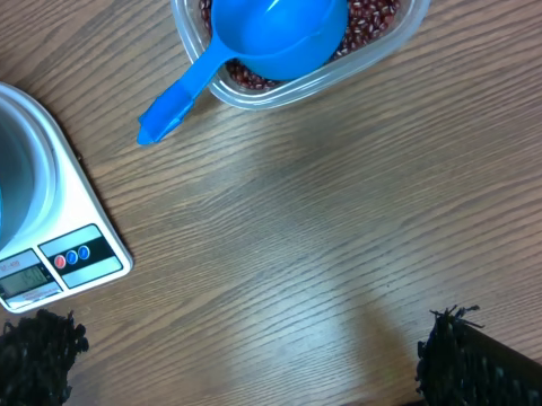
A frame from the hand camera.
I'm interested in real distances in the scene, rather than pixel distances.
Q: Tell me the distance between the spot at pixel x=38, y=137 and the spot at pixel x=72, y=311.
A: 196 mm
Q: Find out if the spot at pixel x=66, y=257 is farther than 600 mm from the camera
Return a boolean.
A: False
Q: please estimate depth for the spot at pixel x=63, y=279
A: 357 mm
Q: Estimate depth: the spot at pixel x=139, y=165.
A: 339 mm
